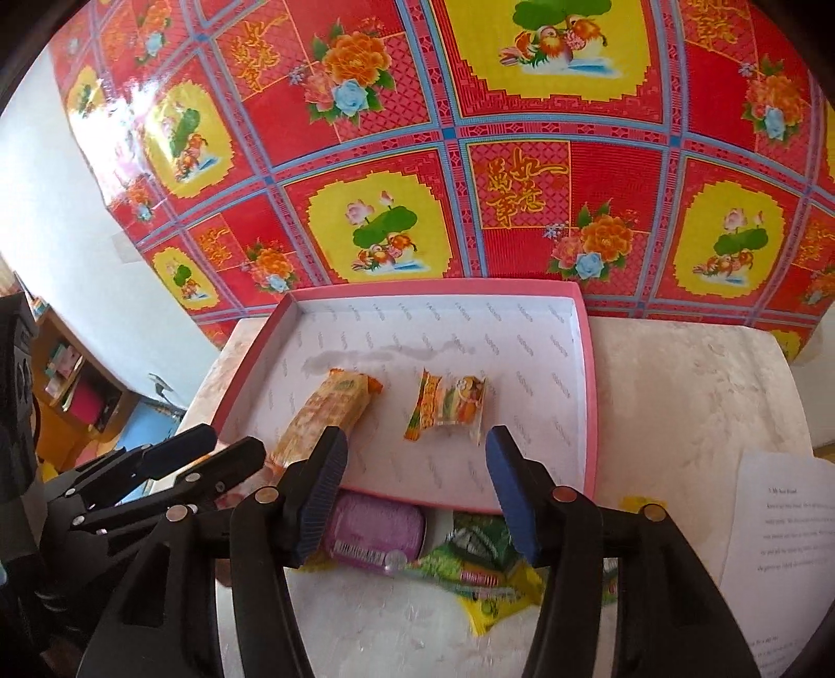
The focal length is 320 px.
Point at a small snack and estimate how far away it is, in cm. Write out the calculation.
Position in the image: (444, 401)
Edge pixels: (416, 404), (481, 413)
Apparent size = √((481 − 416)² + (413 − 404)²) = 66 px
Physical size ≈ 4.3 cm
Distance = focal length × physical size / apparent size = 320 × 4.3 / 66 = 20.8 cm
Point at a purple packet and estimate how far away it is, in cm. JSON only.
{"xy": [369, 533], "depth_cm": 16.3}
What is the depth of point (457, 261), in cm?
24.8
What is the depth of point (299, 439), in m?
0.19
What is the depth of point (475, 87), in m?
0.14
